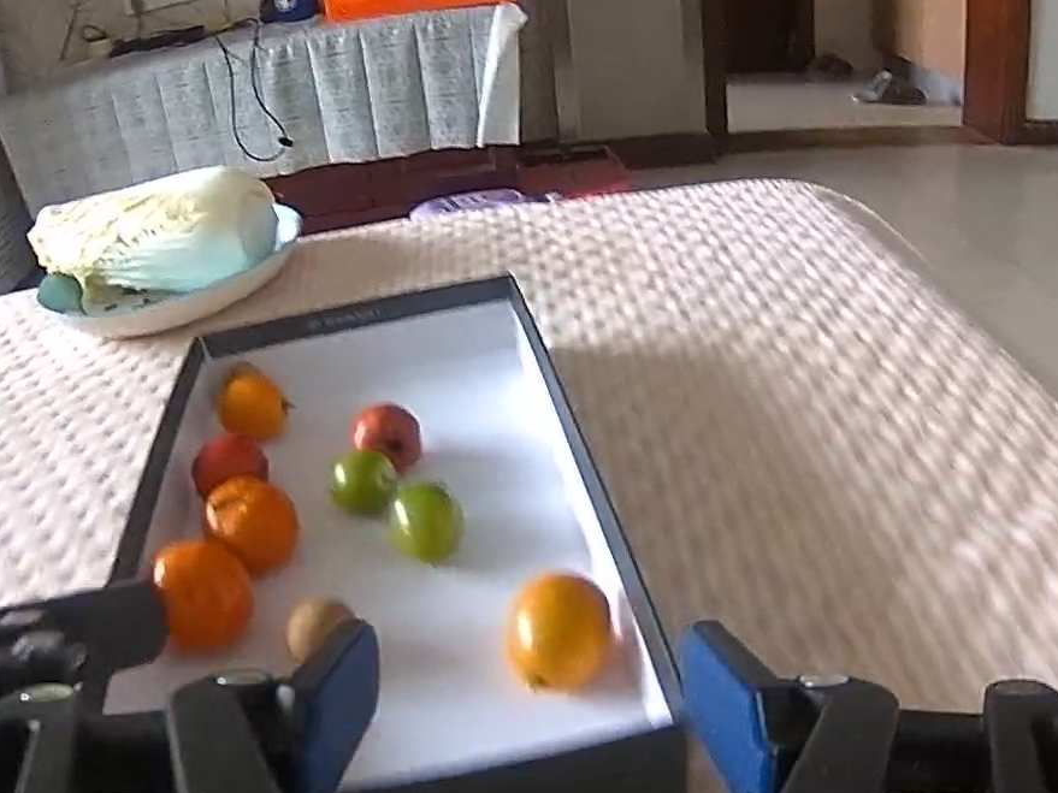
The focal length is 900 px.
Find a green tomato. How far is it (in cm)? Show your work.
Location: (426, 521)
Edge pixels: (427, 483), (427, 562)
Size in the image = 562 - 483 = 79 px
Physical size ≈ 2.9 cm
Depth = focal length × physical size / size in the image = 900 × 2.9 / 79 = 33.0 cm
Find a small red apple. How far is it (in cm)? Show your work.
Location: (385, 428)
Edge pixels: (358, 416), (422, 451)
Size in the image = √((422 - 358)² + (451 - 416)²) = 73 px
Physical size ≈ 3.1 cm
Depth = focal length × physical size / size in the image = 900 × 3.1 / 73 = 38.2 cm
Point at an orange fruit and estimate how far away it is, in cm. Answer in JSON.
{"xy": [205, 592], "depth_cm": 29.3}
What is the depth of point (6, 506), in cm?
40.5
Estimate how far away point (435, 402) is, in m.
0.439
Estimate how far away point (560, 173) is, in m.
2.095
